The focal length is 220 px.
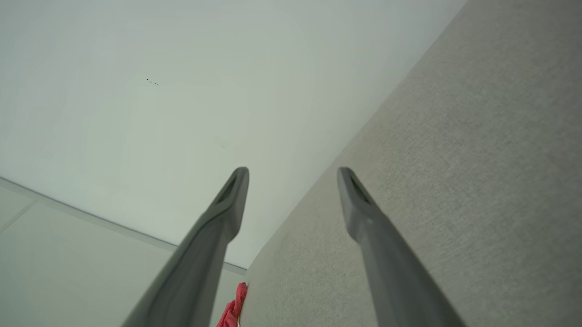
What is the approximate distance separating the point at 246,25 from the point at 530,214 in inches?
23.11

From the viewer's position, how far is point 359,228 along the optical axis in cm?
8.0

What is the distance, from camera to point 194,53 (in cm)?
57.3

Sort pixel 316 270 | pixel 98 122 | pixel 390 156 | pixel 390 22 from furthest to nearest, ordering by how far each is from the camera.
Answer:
pixel 98 122 → pixel 390 22 → pixel 316 270 → pixel 390 156

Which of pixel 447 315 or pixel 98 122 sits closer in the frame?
pixel 447 315

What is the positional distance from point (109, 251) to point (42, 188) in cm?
43.7

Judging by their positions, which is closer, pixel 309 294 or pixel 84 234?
pixel 309 294

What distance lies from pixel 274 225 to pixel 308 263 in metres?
0.566

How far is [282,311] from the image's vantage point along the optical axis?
0.369 metres

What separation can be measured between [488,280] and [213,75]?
648mm

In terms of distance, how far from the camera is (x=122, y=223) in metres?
1.030

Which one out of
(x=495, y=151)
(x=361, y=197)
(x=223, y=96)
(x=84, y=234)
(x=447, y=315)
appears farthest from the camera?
(x=84, y=234)

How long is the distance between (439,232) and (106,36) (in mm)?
825

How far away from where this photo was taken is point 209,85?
0.615 meters

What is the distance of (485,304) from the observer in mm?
139

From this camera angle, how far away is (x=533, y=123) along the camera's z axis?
0.158 metres

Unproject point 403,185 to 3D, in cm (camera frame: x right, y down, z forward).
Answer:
(13.0, 2.9, 25.2)

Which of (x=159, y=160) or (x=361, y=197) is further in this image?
(x=159, y=160)

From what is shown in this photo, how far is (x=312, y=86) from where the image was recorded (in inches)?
23.06

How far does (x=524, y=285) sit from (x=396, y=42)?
0.531 meters

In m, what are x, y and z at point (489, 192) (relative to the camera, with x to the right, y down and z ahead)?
(0.155, 0.025, 0.166)

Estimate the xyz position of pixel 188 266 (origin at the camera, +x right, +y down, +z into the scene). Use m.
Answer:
(-0.028, 0.030, 0.061)

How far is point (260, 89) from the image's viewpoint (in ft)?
1.988
